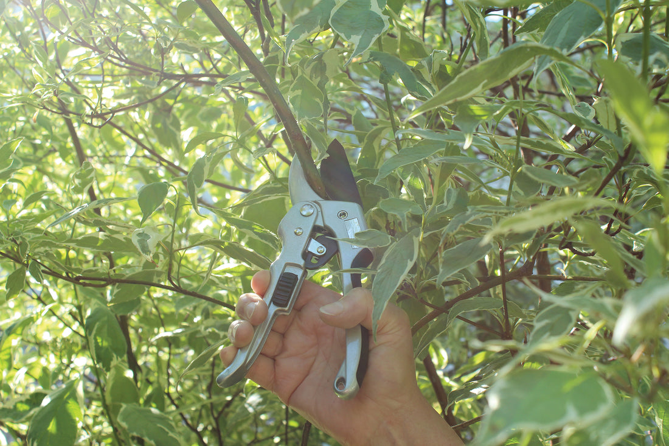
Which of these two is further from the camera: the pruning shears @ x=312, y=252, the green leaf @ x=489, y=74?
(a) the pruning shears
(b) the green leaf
(a)
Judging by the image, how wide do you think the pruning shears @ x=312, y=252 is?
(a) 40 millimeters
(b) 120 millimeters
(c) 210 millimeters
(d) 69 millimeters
(d)
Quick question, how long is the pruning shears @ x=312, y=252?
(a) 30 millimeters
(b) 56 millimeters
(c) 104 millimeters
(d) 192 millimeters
(d)
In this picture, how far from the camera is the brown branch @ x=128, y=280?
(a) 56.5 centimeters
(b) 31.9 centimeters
(a)
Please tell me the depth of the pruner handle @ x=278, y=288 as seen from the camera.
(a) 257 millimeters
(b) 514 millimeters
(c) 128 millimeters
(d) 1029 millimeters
(b)
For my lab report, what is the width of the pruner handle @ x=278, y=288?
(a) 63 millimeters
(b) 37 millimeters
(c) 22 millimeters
(c)
